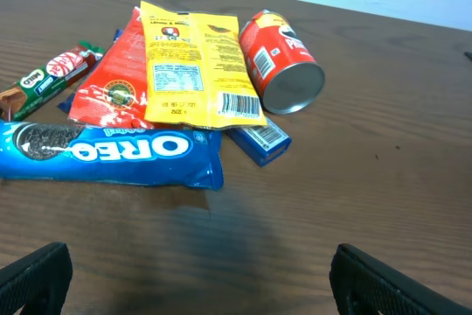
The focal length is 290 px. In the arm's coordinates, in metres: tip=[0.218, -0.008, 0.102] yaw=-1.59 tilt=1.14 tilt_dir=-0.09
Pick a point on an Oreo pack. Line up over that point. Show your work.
Oreo pack: pixel (100, 153)
Spot straight below the gripper: below the picture
Gap right in the picture ~ -0.061 m
Gap up in the picture ~ 0.101 m
Picture right, in the arm's axes = (cos(yaw), sin(yaw)) = (cos(-1.59), sin(-1.59)) = (-0.019, -1.000)
Picture up, in the arm's axes = (-sin(yaw), cos(yaw)) = (1.000, -0.019)
Move = gap right * picture right + gap up * picture up = -0.061 * (-0.019, -1.000) + 0.101 * (1.000, -0.019) = (0.102, 0.059) m
Target = tip + move = (0.218, -0.008) + (0.102, 0.059) = (0.320, 0.051) m
Length of the move = sqrt(0.102**2 + 0.059**2) = 0.118 m
Lined up to begin with (within 0.02 m)? 0.118 >= 0.02, so no
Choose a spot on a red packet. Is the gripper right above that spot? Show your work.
Red packet: pixel (114, 87)
Spot straight below the gripper: below the picture
Gap right in the picture ~ -0.066 m
Gap up in the picture ~ 0.180 m
Picture right, in the arm's axes = (cos(yaw), sin(yaw)) = (cos(-1.59), sin(-1.59)) = (-0.019, -1.000)
Picture up, in the arm's axes = (-sin(yaw), cos(yaw)) = (1.000, -0.019)
Move = gap right * picture right + gap up * picture up = -0.066 * (-0.019, -1.000) + 0.180 * (1.000, -0.019) = (0.181, 0.063) m
Target = tip + move = (0.218, -0.008) + (0.181, 0.063) = (0.399, 0.055) m
Length of the move = sqrt(0.181**2 + 0.063**2) = 0.192 m
Lined up (within 0.02 m)? 0.192 >= 0.02, so no
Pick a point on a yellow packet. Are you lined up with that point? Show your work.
Yellow packet: pixel (192, 60)
Spot straight below the gripper: below the picture
Gap right in the picture ~ 0.002 m
Gap up in the picture ~ 0.202 m
Picture right, in the arm's axes = (cos(yaw), sin(yaw)) = (cos(-1.59), sin(-1.59)) = (-0.019, -1.000)
Picture up, in the arm's axes = (-sin(yaw), cos(yaw)) = (1.000, -0.019)
Move = gap right * picture right + gap up * picture up = 0.002 * (-0.019, -1.000) + 0.202 * (1.000, -0.019) = (0.202, -0.006) m
Target = tip + move = (0.218, -0.008) + (0.202, -0.006) = (0.420, -0.014) m
Length of the move = sqrt(0.202**2 + (-0.006)**2) = 0.202 m
Lined up (within 0.02 m)? 0.202 >= 0.02, so no
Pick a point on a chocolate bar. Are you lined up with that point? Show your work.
Chocolate bar: pixel (39, 80)
Spot straight below the gripper: below the picture
Gap right in the picture ~ -0.142 m
Gap up in the picture ~ 0.193 m
Picture right, in the arm's axes = (cos(yaw), sin(yaw)) = (cos(-1.59), sin(-1.59)) = (-0.019, -1.000)
Picture up, in the arm's axes = (-sin(yaw), cos(yaw)) = (1.000, -0.019)
Move = gap right * picture right + gap up * picture up = -0.142 * (-0.019, -1.000) + 0.193 * (1.000, -0.019) = (0.196, 0.138) m
Target = tip + move = (0.218, -0.008) + (0.196, 0.138) = (0.414, 0.130) m
Length of the move = sqrt(0.196**2 + 0.138**2) = 0.240 m
Lined up (within 0.02 m)? 0.240 >= 0.02, so no
